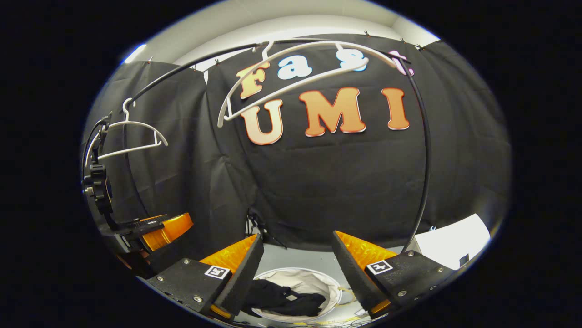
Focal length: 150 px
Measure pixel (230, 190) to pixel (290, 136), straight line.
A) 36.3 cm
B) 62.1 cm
B) 62.1 cm
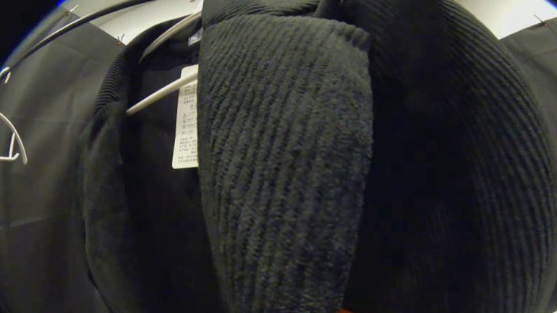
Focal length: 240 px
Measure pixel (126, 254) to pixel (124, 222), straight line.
2.9 cm
